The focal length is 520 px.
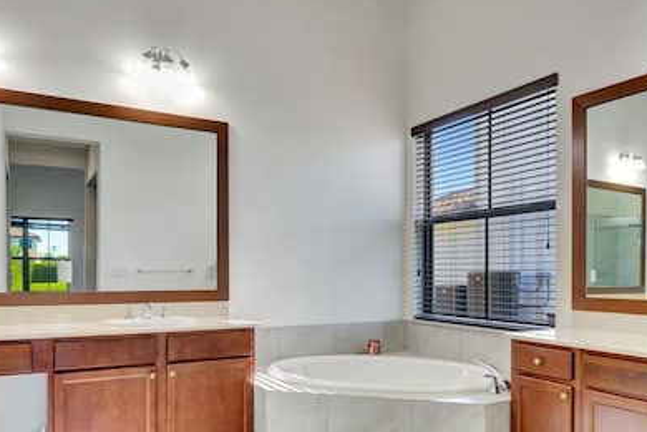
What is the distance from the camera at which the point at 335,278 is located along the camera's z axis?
11.8ft

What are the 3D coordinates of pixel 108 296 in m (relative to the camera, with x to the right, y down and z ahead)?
(-1.19, 0.45, 2.86)

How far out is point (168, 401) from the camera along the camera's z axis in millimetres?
2543

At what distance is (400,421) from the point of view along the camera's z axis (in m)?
2.39

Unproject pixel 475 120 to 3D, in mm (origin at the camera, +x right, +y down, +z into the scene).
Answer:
(993, -611, 3486)

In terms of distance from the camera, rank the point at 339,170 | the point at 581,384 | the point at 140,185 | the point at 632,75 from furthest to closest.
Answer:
the point at 339,170
the point at 140,185
the point at 632,75
the point at 581,384

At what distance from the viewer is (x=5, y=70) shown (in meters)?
2.73

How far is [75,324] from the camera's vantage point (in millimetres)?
2615

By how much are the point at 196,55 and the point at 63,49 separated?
731mm

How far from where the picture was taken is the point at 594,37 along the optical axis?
2723mm

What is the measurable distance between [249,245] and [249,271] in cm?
17

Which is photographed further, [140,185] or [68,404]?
[140,185]

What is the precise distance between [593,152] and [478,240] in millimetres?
957

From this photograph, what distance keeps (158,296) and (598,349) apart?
7.42 feet

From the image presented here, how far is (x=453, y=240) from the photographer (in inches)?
143

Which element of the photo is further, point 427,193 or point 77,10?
point 427,193

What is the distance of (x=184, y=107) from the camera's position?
3208mm

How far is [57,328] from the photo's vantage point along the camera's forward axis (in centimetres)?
246

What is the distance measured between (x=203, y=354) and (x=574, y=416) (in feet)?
5.84

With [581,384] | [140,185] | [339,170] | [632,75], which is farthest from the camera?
[339,170]

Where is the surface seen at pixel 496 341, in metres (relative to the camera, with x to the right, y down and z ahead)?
(1.03, 0.75, 3.02)

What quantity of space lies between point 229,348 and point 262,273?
68 centimetres

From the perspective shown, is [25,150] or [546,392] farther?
[25,150]
